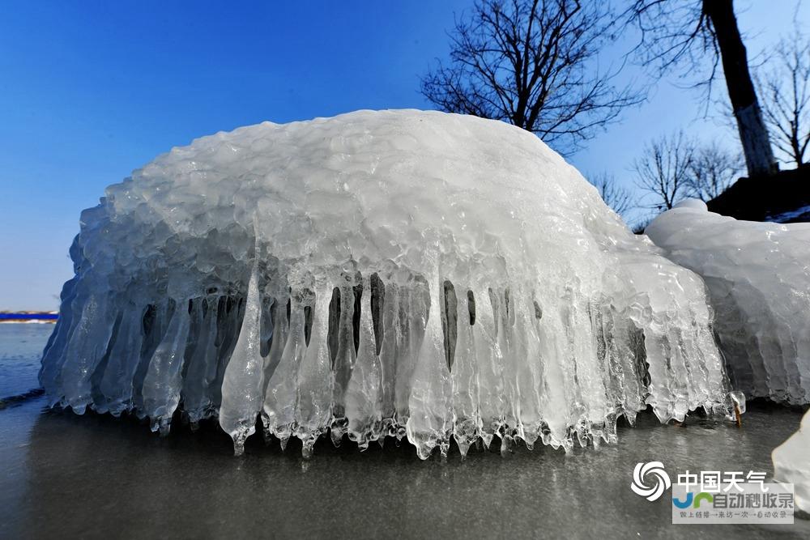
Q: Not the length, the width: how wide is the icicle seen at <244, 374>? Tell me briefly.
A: Probably around 2.8 inches.
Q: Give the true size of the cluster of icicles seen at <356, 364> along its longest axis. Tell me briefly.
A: Roughly 56.5 inches at its longest.
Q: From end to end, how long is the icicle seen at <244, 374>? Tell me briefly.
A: Maybe 15.1 inches.
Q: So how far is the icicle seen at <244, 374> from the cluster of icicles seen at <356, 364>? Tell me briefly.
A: roughly 8.7 inches
